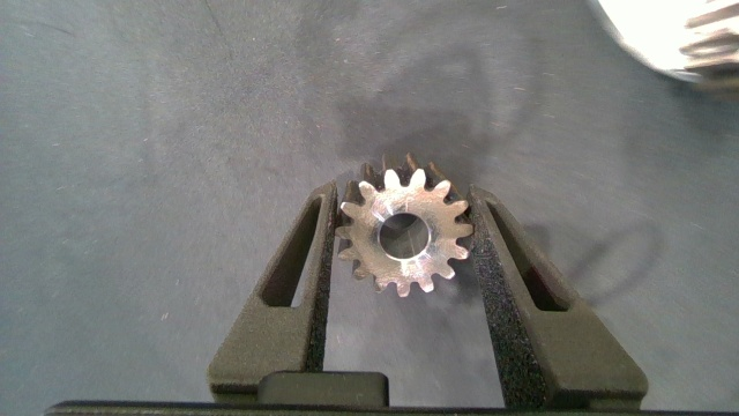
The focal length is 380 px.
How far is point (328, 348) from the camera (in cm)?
17.9
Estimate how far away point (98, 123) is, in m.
0.158
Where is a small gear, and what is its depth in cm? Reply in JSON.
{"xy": [394, 201], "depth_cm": 11.4}
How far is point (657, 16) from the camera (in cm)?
12.7
